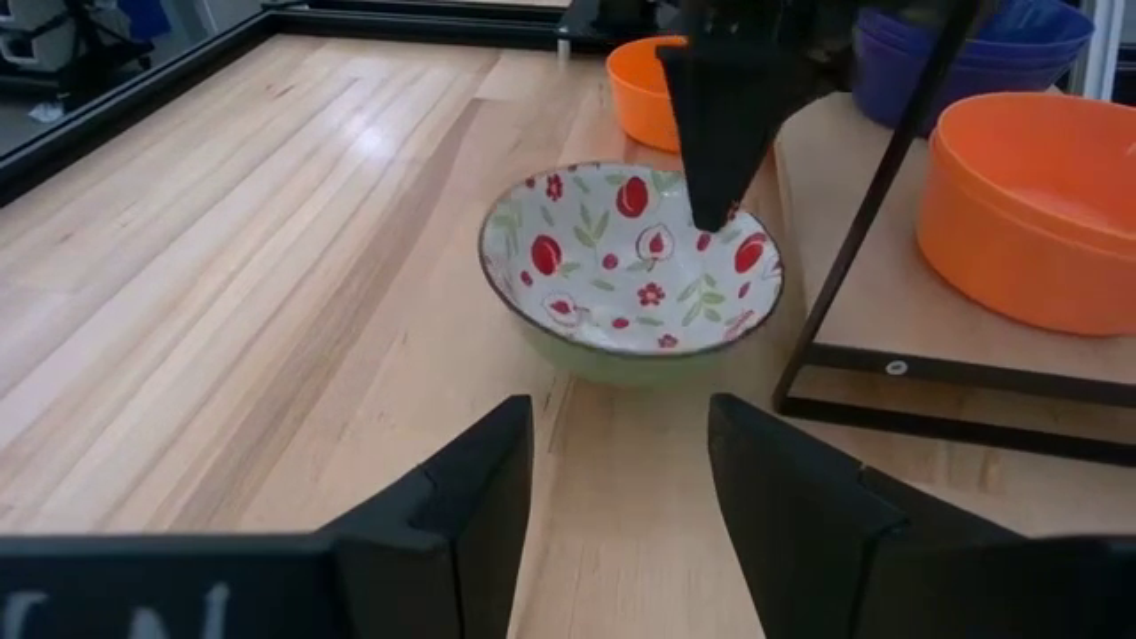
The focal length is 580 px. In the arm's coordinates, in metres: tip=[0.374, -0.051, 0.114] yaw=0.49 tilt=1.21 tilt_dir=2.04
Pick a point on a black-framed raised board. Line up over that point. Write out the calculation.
Black-framed raised board: at (923, 362)
Going straight down, the gripper lands: below the picture
Offset right in the picture ≈ 0.128 m
Offset up in the picture ≈ 0.087 m
Picture right, in the arm's axes = (cos(yaw), sin(yaw)) = (cos(0.49), sin(0.49)) = (0.882, 0.471)
Picture up, in the arm's axes = (-sin(yaw), cos(yaw)) = (-0.471, 0.882)
Move = offset right · picture right + offset up · picture up = 0.128 · (0.882, 0.471) + 0.087 · (-0.471, 0.882) = (0.072, 0.137) m
New position = tip + move = (0.374, -0.051) + (0.072, 0.137) = (0.446, 0.086) m
Distance to move = √(0.072² + 0.137²) = 0.155 m
Lined up before moving (within 0.02 m)? 0.155 ≥ 0.02, so no
